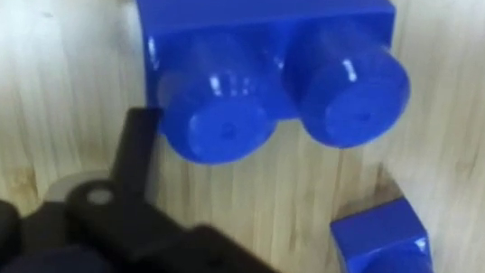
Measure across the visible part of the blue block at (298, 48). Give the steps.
Actual size ≈ 6.0 cm
Opposite edges: (145, 68), (391, 37)
Apparent size = √((391 - 145)² + (68 - 37)²) = 248 px
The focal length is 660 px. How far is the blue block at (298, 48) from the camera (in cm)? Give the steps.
Depth = focal length · actual size / apparent size = 660 · 6.0 / 248 = 16.0 cm
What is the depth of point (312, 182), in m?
0.242
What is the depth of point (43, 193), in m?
0.224
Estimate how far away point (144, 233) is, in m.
0.102
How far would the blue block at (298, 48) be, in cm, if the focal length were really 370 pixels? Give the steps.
Depth = focal length · actual size / apparent size = 370 · 6.0 / 248 = 9.0 cm
